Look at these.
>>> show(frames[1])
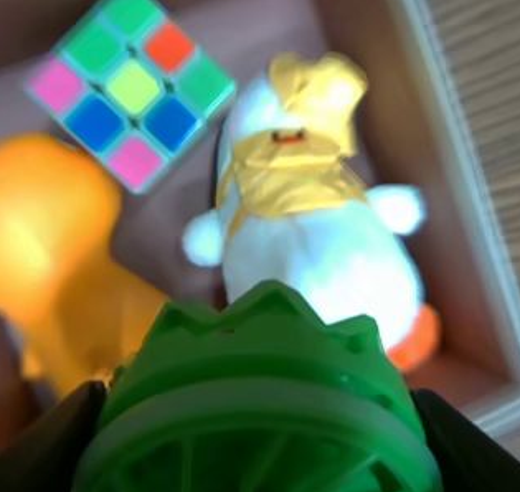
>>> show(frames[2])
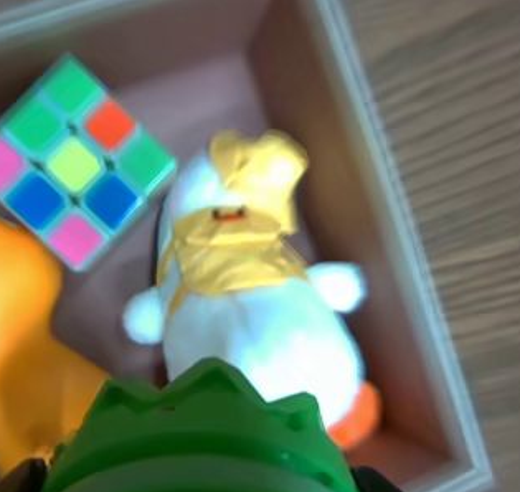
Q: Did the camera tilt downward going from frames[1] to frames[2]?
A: No.
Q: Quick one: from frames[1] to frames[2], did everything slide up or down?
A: Down.
